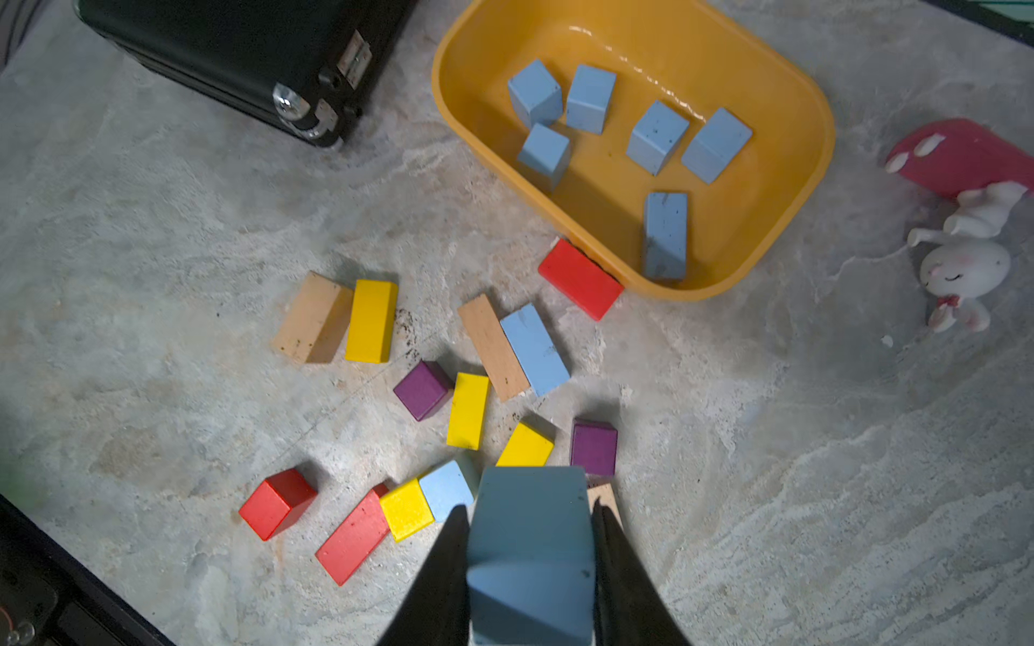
| the blue cube seen at x=590, y=92 width estimate | 3.0 centimetres. |
| the blue block seen at x=529, y=339 z distance from camera | 26.9 centimetres. |
| Euclidean distance the blue cube seen at x=590, y=92 to the blue block seen at x=529, y=339 | 17.6 centimetres. |
| distance camera to the red block seen at x=568, y=270 | 27.4 centimetres. |
| the blue cube seen at x=590, y=92 camera range | 26.8 centimetres. |
